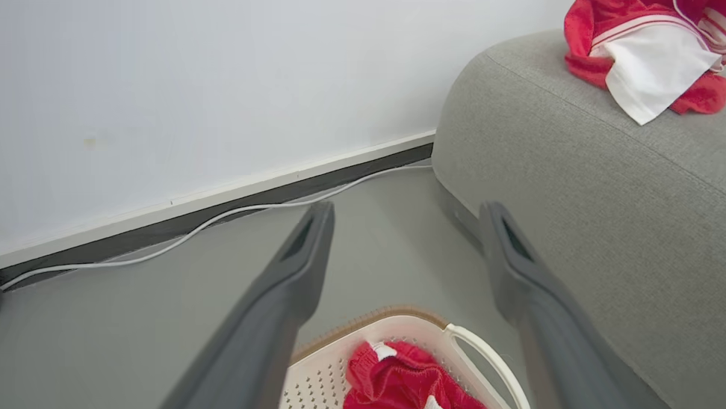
### Need depth of the surface at (312, 370) from the camera.
I'd estimate 352 mm.

### So how far is the surface at (54, 288) from the surface at (633, 153)?
They're about 716 mm apart.

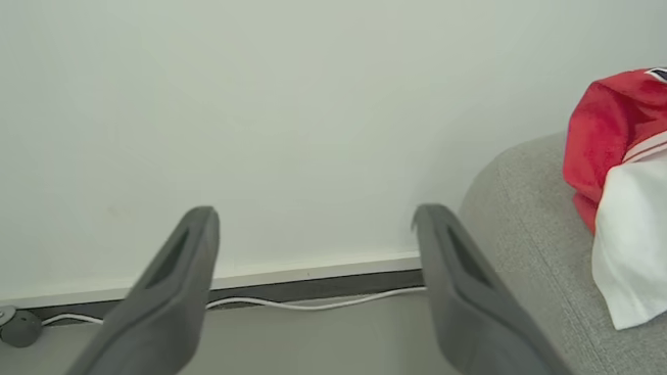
### Need depth of the surface at (299, 82) from the camera.
I'd estimate 584 mm.

### So how far is the surface at (603, 222) from the surface at (21, 305)?
They're about 785 mm apart.

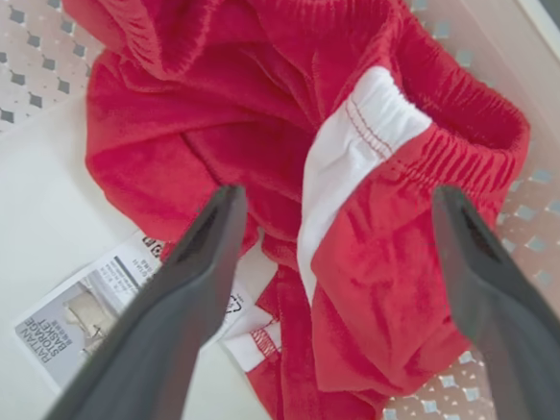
### Need depth of the surface at (503, 119) from the camera.
I'd estimate 139 mm.

### So how far is the surface at (408, 86) from the surface at (74, 304)?
They're about 152 mm apart.

